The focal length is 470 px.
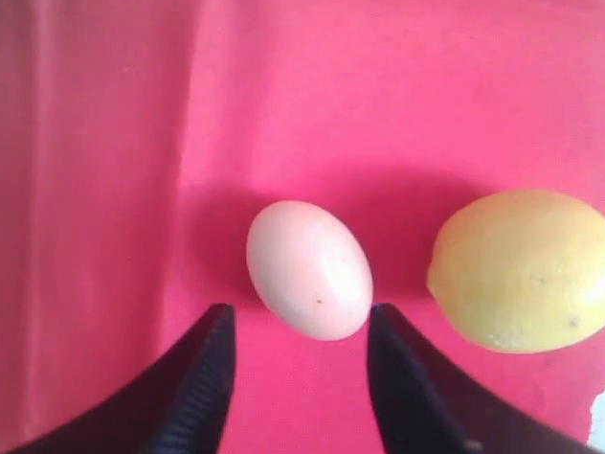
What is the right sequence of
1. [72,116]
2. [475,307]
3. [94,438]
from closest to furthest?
1. [94,438]
2. [475,307]
3. [72,116]

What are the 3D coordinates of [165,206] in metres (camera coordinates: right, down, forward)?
(-0.055, -0.008, 0.190)

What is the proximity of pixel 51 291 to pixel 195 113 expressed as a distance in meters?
0.10

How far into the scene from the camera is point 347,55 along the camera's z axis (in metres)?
0.18

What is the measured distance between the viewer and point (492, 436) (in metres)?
0.07

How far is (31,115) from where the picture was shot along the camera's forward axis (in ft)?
0.59

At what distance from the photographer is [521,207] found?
15.8 cm

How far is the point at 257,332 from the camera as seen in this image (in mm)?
206

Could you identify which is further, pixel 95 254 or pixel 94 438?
pixel 95 254

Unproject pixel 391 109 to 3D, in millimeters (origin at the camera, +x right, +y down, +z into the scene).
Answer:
(35, -46, 184)

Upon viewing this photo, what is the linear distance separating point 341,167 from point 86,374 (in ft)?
0.46

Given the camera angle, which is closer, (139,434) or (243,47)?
(139,434)

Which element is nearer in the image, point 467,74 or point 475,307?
point 475,307

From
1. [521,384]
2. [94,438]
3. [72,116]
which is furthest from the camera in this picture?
[521,384]

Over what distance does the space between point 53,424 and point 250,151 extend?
0.492ft

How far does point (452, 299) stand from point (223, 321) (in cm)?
9.1

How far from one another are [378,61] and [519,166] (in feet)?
0.23

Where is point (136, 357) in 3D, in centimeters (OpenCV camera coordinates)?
(-7.2, 5.6, 20.7)

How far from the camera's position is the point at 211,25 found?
17.3cm

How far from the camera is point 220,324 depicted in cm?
10.2

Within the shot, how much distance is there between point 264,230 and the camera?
6.76 inches

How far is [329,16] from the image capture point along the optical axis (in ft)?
0.57

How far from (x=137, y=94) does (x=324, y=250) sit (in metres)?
0.09
